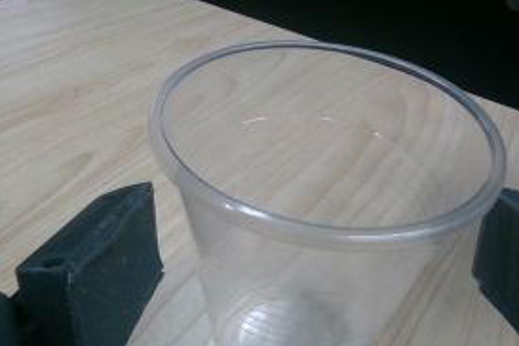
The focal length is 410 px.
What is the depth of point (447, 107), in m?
0.093
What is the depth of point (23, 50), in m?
0.300
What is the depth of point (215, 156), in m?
0.102
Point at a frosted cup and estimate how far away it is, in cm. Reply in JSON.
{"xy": [331, 236], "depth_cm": 6.0}
